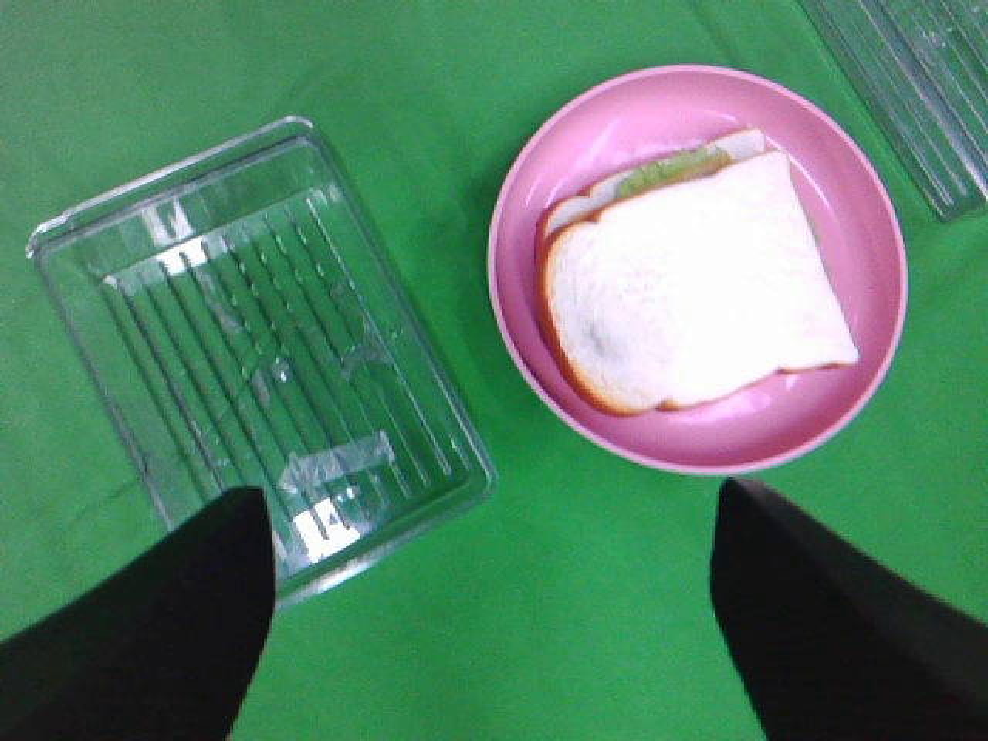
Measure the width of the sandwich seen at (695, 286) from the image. 5.2 in.
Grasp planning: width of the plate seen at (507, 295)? 8.2 in.
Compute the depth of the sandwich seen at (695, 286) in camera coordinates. 14.0 in.
